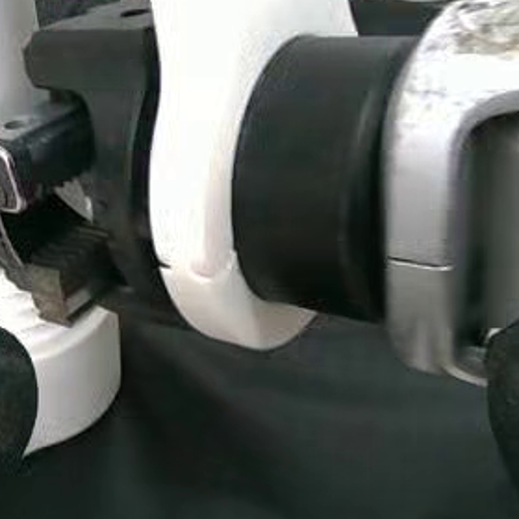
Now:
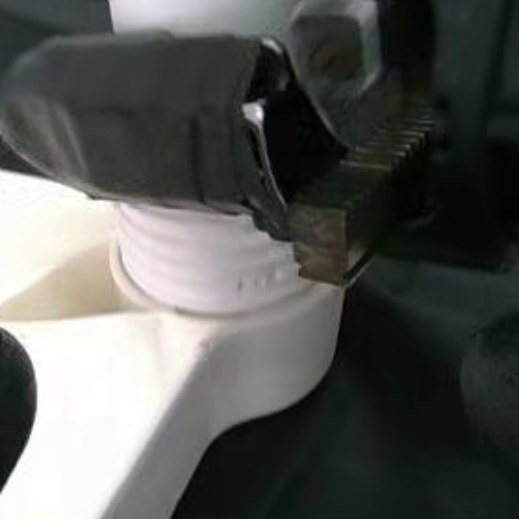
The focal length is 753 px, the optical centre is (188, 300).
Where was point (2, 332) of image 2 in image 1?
on the gripper
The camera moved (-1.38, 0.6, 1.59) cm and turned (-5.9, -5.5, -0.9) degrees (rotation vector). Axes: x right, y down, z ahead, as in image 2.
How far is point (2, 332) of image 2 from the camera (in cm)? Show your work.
Same point in image 1: it moves with the camera, so can't triangulate
Estimated depth ~ 9.5 cm
